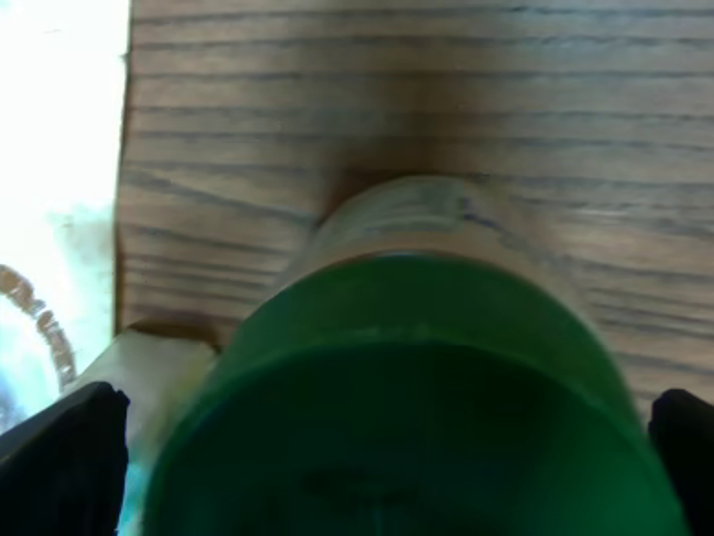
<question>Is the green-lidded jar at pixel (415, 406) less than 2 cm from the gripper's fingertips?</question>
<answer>nope</answer>
